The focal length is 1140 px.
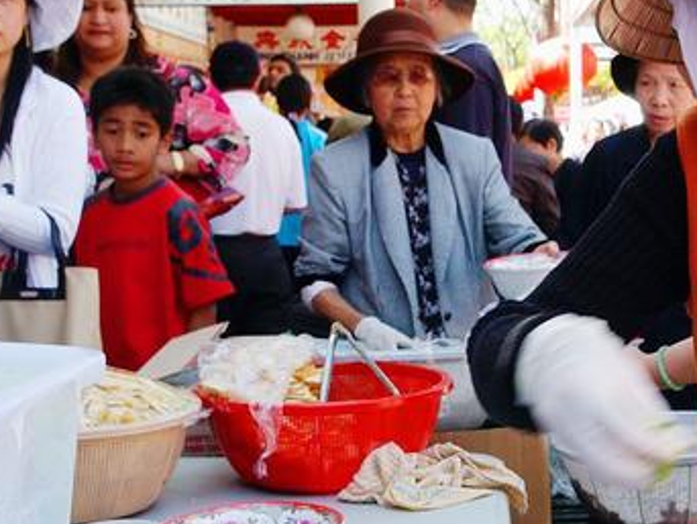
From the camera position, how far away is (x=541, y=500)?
2350 millimetres

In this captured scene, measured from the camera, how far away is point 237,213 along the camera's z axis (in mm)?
4746

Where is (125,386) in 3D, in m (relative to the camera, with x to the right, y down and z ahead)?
(-0.37, 0.21, 1.94)

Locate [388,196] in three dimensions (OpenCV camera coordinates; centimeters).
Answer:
(12, -19, 341)

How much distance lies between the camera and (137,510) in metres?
1.83

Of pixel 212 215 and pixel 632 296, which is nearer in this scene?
pixel 632 296

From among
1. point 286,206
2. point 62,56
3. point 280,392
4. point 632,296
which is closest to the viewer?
point 632,296

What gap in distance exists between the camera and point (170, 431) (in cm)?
181

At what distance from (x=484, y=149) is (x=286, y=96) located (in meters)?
4.87

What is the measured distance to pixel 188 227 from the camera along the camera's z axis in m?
3.45

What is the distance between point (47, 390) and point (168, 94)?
2.70 meters

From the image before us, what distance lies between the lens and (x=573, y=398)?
1271 mm

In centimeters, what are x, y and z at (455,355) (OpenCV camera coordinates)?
(22, 19, 231)

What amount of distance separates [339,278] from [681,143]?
207cm

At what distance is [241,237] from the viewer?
187 inches

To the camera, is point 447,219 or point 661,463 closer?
point 661,463

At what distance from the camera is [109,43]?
410 cm

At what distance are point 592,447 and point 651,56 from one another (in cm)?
81

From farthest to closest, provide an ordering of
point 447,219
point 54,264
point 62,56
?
point 62,56 > point 447,219 > point 54,264

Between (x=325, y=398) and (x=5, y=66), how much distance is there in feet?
4.79

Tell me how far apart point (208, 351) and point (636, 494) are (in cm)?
93

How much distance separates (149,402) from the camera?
1891 mm

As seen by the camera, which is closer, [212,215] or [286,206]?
[212,215]
